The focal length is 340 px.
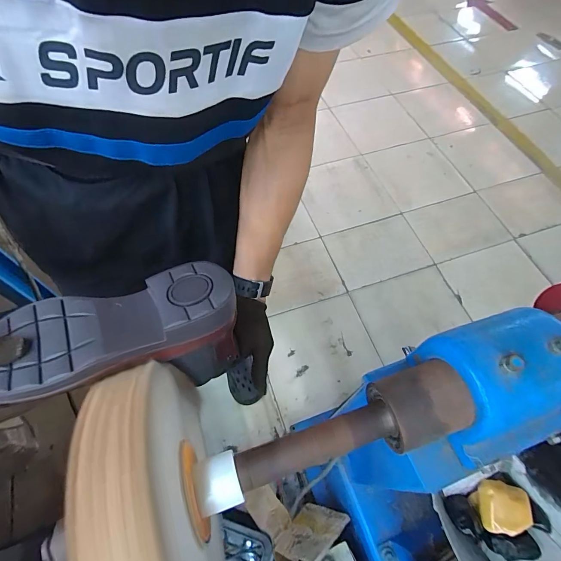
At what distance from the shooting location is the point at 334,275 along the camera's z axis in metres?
1.38

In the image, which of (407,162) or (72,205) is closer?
(72,205)

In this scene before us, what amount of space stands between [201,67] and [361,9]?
12.5 centimetres

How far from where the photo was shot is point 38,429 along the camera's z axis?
1.09 metres

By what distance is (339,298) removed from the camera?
1327 millimetres

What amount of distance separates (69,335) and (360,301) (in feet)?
3.74

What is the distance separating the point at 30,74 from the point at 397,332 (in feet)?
4.18

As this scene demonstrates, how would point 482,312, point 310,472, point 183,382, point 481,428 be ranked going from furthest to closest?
point 482,312 → point 310,472 → point 183,382 → point 481,428

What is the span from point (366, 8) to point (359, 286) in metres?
1.17

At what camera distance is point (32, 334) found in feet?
1.00

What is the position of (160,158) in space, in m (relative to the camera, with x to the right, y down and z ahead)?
(-0.089, -0.090, 0.253)

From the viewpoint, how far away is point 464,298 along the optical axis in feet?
4.36

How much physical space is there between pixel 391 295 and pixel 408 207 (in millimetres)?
516

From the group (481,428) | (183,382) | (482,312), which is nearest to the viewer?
(481,428)

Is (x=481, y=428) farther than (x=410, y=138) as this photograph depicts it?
No

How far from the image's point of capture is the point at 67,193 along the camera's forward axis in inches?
13.97

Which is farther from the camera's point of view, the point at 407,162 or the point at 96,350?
the point at 407,162

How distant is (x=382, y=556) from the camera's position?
64.9 cm

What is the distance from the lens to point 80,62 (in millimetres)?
182

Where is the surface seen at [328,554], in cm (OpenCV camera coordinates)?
(9.5, 54.4, 67.9)

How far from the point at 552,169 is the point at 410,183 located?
687 millimetres

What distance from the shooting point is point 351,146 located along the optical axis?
1.78 meters

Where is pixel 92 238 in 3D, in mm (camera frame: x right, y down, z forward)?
(-219, -49, 398)
